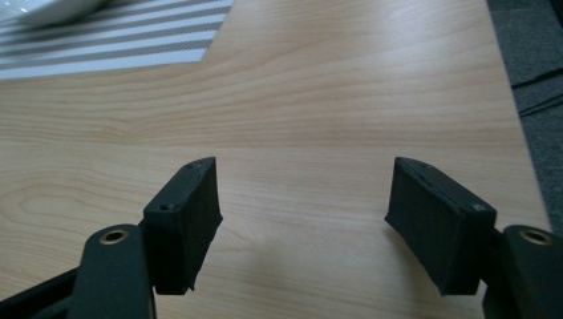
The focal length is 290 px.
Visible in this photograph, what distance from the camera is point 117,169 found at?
0.168 m

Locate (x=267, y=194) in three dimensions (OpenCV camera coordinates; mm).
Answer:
(-6, 16, 132)

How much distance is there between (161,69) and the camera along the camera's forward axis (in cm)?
21.6

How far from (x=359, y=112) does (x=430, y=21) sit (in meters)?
0.079

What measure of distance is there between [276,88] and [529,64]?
111.3 centimetres

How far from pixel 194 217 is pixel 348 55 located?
13.8 cm

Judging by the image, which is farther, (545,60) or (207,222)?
(545,60)

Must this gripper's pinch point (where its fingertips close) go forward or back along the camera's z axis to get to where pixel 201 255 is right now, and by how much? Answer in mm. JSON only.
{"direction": "back", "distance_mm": 32}

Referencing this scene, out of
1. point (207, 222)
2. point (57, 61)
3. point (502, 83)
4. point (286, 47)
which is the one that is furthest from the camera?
point (57, 61)

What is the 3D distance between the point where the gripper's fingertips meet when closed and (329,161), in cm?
2.6

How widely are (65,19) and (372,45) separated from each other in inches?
13.05

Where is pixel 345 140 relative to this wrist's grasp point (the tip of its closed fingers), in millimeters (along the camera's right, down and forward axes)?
(22, -16, 25)

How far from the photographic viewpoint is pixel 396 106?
0.141m

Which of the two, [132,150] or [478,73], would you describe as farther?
[132,150]

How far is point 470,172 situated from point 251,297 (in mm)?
99

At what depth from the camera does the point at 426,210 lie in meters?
0.073

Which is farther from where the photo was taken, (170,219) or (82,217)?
(82,217)

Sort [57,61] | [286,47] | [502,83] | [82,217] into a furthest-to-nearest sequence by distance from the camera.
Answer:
[57,61], [286,47], [82,217], [502,83]

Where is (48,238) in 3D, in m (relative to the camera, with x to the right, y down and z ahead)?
(-0.124, 0.042, 0.152)

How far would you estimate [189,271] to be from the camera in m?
0.072

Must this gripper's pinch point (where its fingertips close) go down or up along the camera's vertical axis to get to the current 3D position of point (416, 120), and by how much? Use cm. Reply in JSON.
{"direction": "up", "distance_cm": 2.5}

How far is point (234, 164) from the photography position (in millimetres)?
147

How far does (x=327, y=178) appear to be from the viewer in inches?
5.07

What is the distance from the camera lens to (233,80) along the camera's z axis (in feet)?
0.610

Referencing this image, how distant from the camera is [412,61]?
15.5 centimetres

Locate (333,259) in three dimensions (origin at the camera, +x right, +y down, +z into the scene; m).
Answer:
(0.020, 0.038, 0.109)

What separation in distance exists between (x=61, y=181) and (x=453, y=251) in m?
0.205
